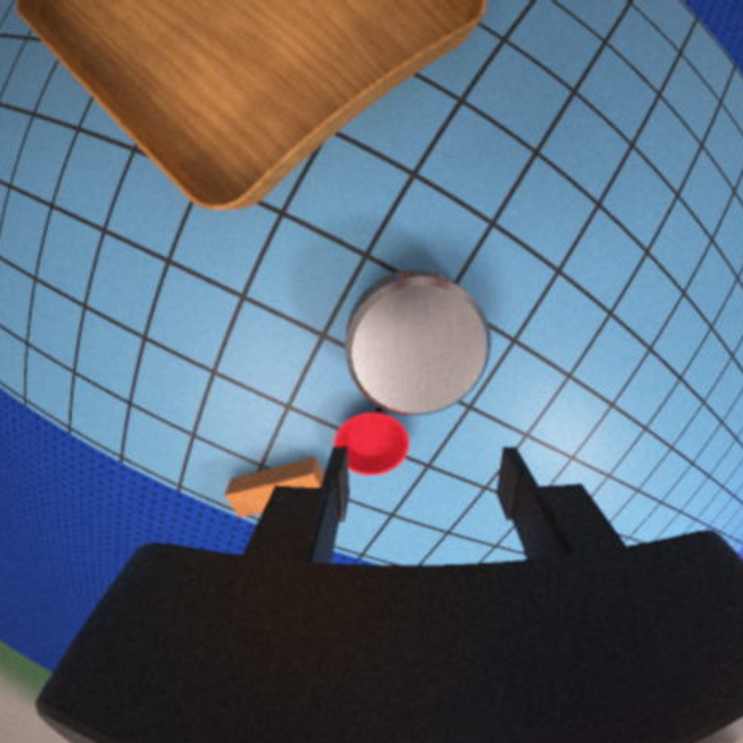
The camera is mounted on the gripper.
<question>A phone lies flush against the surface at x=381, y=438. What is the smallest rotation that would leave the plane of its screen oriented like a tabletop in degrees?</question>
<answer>0</answer>
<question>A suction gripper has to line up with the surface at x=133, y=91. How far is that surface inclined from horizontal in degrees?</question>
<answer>0</answer>
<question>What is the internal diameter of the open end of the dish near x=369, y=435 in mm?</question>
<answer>47</answer>
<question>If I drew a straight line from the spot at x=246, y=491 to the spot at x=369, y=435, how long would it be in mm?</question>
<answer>100</answer>
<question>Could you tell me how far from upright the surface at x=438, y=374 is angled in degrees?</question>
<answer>90</answer>
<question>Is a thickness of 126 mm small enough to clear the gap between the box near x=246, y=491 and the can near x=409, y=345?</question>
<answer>No</answer>
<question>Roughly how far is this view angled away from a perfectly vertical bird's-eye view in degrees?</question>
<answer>23</answer>
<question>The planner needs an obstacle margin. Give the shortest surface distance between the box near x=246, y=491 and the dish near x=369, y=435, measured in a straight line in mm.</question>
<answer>18</answer>
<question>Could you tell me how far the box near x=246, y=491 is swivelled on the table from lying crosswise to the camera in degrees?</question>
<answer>17</answer>
